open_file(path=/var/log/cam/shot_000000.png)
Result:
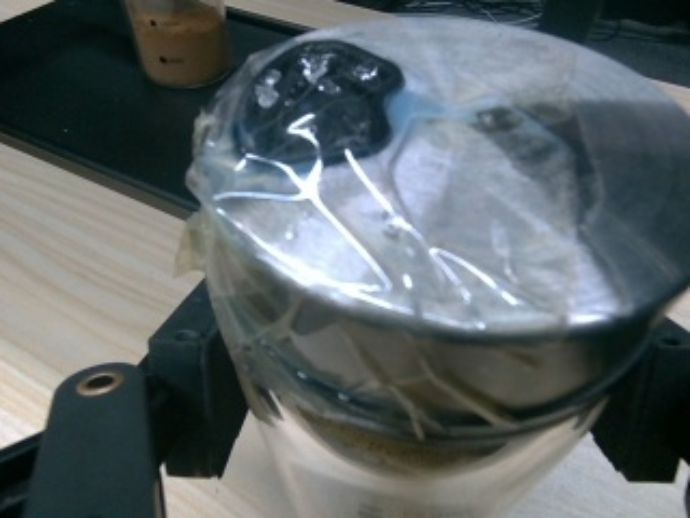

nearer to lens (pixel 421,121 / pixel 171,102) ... Pixel 421,121.
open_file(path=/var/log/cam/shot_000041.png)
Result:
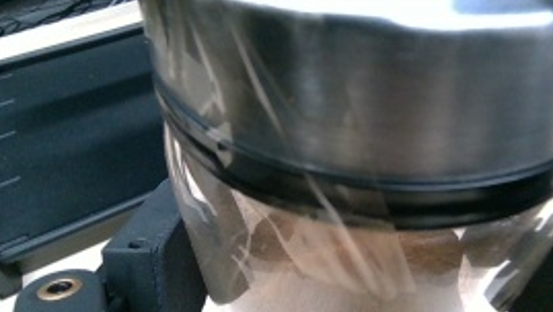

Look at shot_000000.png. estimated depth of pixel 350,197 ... 5.6 cm.
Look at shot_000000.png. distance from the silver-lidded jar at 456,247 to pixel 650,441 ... 5.3 cm.
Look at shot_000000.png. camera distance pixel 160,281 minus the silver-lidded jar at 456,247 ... 16.1 cm.
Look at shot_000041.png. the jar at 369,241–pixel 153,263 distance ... 3.7 cm.
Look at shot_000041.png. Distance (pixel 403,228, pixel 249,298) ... 3.0 cm.
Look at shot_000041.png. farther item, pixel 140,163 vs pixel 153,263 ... Pixel 140,163.
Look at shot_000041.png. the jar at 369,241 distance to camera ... 5.4 cm.
